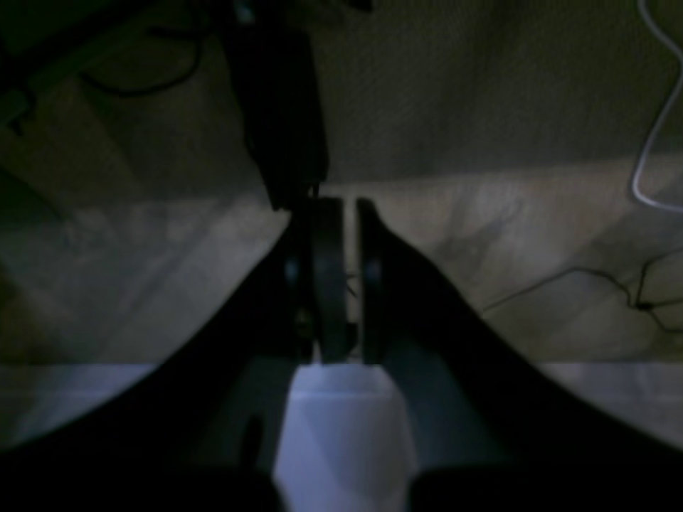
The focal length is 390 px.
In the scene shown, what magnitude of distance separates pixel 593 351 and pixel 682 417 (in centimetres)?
27.0

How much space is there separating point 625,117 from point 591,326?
0.570 m

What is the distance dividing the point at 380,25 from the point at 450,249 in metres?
0.450

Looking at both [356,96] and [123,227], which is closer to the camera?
[356,96]

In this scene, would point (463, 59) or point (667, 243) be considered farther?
point (667, 243)

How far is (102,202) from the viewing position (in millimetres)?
746

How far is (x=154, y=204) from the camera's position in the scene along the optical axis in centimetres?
74.1

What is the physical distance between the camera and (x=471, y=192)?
0.717m

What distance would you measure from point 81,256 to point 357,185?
0.621 m

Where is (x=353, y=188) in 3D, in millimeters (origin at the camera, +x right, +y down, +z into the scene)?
(22, -125, 724)

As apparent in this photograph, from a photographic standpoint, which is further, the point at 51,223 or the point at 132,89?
the point at 51,223

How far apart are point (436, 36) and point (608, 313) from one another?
0.786 metres

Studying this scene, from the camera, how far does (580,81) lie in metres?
0.568

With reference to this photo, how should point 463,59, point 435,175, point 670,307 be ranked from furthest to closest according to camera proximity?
point 670,307 > point 435,175 > point 463,59

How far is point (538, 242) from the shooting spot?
0.792 metres

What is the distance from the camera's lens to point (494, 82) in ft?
1.897

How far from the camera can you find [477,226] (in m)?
0.770

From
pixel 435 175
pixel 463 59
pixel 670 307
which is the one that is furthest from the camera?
pixel 670 307

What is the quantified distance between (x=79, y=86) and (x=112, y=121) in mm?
62

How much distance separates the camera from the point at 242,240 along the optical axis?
0.792 meters

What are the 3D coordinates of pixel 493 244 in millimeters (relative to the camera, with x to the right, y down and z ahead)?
(314, -23, 801)

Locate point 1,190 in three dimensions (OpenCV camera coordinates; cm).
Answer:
(-64.5, -12.5, 74.2)

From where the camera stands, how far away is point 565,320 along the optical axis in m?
0.955
